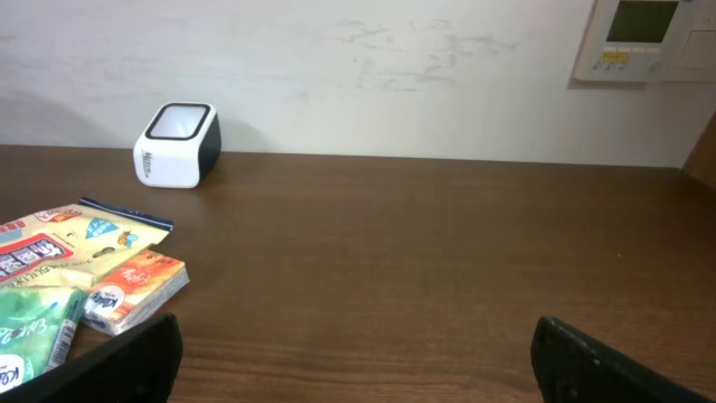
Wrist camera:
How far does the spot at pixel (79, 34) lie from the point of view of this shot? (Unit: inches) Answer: approx. 21 inches
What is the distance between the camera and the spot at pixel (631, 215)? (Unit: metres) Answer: approx. 0.49 metres
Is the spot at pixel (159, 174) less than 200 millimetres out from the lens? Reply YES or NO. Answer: NO
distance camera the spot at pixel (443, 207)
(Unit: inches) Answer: approx. 19 inches
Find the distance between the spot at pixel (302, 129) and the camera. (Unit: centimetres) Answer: approx. 61 centimetres
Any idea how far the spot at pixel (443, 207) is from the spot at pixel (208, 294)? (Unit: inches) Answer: approx. 12 inches
